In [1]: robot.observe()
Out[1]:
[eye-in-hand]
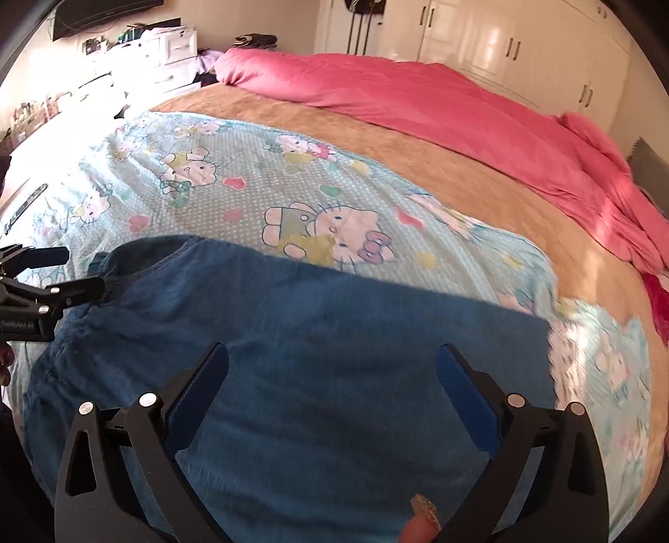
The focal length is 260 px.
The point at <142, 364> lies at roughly 5.1 inches from the camera.
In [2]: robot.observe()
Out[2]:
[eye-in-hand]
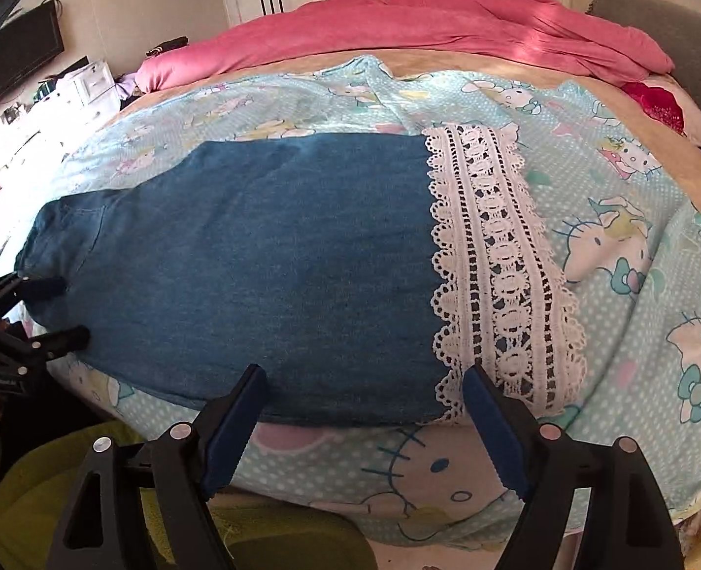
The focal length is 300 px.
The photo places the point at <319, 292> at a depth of 5.7 inches.
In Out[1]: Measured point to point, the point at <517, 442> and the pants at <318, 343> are 5.3 inches apart.
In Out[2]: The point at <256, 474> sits 4.7 inches from the camera.
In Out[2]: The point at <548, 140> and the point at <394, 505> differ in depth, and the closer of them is the point at <394, 505>.
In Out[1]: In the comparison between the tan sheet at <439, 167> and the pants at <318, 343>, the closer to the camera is the pants.
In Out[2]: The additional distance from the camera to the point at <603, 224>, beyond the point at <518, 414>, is 3.1 inches.
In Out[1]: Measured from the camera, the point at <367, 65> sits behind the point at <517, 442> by 18.4 inches.
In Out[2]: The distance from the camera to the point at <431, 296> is 5.2 inches.
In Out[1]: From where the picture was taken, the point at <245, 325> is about 6.3 inches away.
